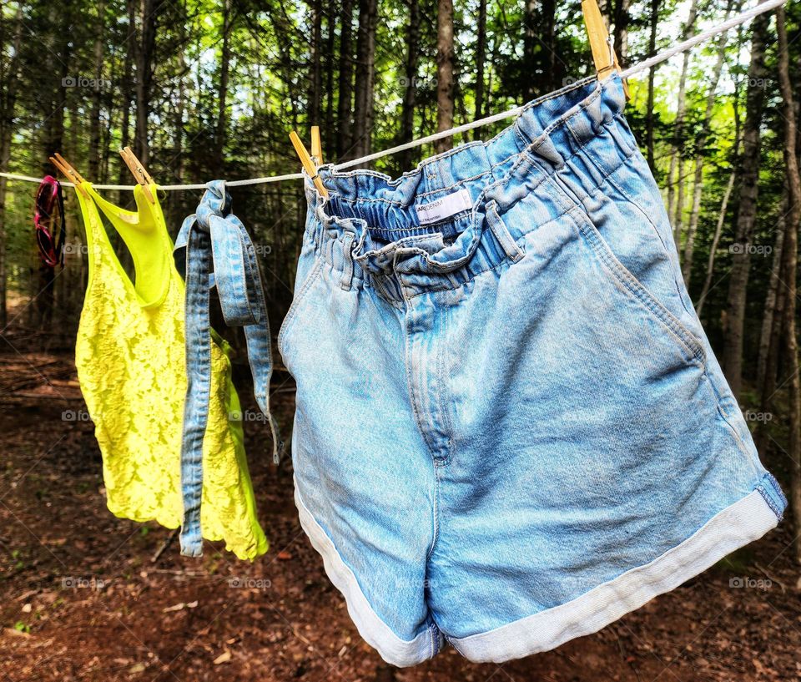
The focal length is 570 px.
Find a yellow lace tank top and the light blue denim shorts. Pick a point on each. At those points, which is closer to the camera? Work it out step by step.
Yellow lace tank top: pixel (155, 383), depth ≈ 73.3 cm
Light blue denim shorts: pixel (512, 391), depth ≈ 46.5 cm
Comparison: 46.5 < 73.3
Closer: light blue denim shorts
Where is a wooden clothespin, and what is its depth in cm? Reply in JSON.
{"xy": [309, 161], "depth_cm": 57.7}
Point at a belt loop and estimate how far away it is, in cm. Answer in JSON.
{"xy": [502, 232], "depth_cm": 46.0}
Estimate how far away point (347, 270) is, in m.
0.553
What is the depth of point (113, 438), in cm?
74.9
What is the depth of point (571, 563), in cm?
45.8
